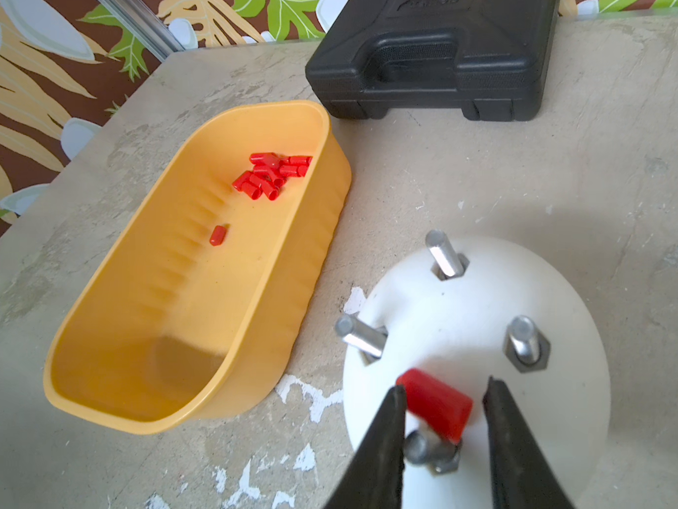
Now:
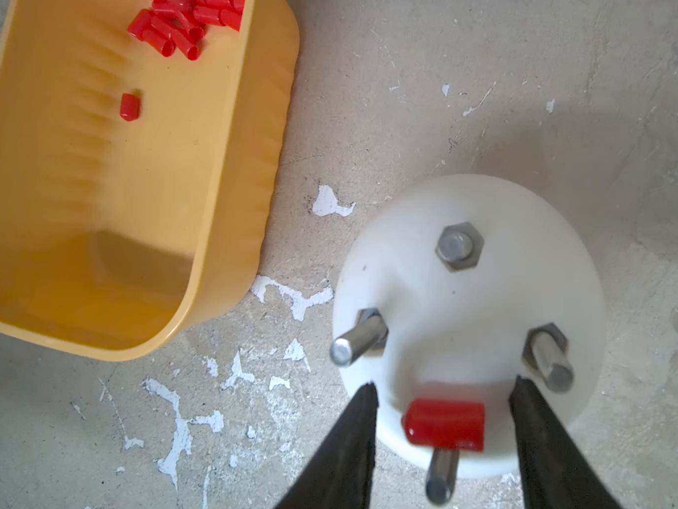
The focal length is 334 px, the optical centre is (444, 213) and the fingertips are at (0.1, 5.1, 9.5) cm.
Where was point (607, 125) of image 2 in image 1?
[601, 220]
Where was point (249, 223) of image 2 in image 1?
[288, 316]
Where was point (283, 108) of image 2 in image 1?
[332, 226]
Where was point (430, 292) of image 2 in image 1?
[423, 296]
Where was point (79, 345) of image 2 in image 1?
[114, 417]
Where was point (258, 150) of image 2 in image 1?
[308, 253]
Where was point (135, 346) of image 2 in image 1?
[163, 418]
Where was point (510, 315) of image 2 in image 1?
[491, 311]
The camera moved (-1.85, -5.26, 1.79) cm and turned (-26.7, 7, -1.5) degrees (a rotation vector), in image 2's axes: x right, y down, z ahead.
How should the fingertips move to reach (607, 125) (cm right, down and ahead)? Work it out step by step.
Match in image 1: (601, 220)
Lens distortion: small, but non-square pixels can throw off triangulation
Depth by eye ≈ 21.5 cm
Right of the camera ≈ 10.5 cm
Down from the camera ≈ -5.2 cm
From the fingertips = (right, down, depth) − fingertips = (10.5, -5.2, 21.5) − (0.1, 5.1, 9.5) = (10.4, -10.3, 12.0) cm
Would the fingertips close on that exact spot? no
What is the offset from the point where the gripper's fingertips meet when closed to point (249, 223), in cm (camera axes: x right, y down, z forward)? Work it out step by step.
Match in image 1: (288, 316)
Lens distortion: small, but non-square pixels can throw off triangulation
Depth by eye ≈ 21.0 cm
Right of the camera = (x − centre x) × depth / focal length = (249 − 444) × 21.0 / 334 = -12.3 cm
Down from the camera = (y − centre y) × depth / focal length = (223 − 213) × 21.0 / 334 = 0.6 cm
From the fingertips = (right, down, depth) − fingertips = (-12.3, 0.6, 21.0) − (0.1, 5.1, 9.5) = (-12.4, -4.5, 11.5) cm
Would the fingertips close on that exact spot? no
